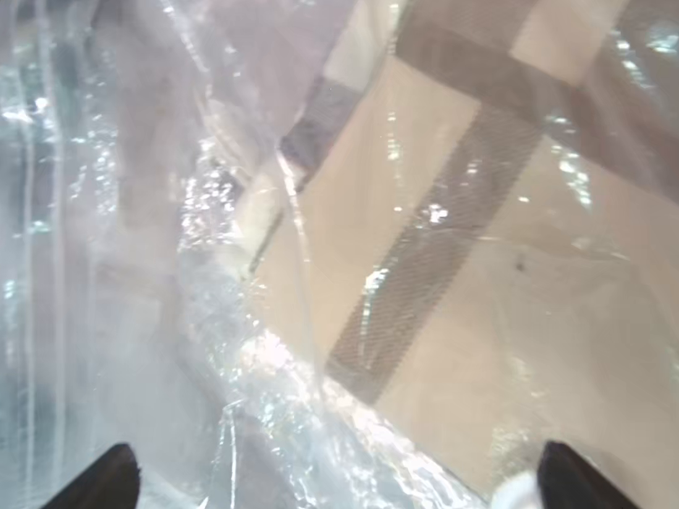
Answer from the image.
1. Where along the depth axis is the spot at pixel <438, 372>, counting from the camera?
Approximately 20.6 centimeters.
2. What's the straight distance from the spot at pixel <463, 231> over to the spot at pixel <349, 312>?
About 7.0 centimeters, straight-line.
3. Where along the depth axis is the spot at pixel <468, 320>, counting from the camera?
I'd estimate 19.6 centimeters.
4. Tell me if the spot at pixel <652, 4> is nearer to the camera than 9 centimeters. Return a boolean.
False
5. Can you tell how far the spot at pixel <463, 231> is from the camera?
It's about 19.1 centimeters away.
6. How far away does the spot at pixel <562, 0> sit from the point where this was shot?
It's about 16.9 centimeters away.
